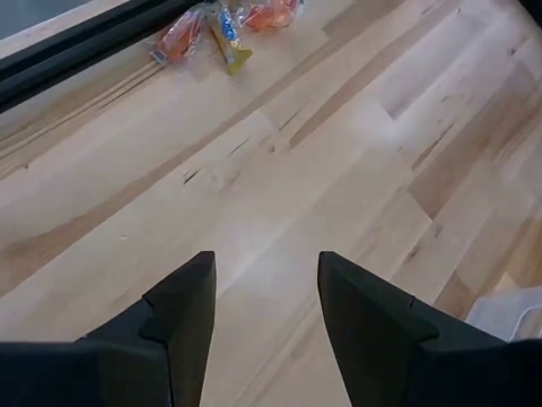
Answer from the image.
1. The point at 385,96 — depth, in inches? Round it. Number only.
14
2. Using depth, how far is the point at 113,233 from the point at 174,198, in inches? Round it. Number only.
2
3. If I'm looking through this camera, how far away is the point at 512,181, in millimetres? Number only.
411
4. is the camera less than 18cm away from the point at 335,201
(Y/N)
N.
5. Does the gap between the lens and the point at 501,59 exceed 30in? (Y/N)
N.
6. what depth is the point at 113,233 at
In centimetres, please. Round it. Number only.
23
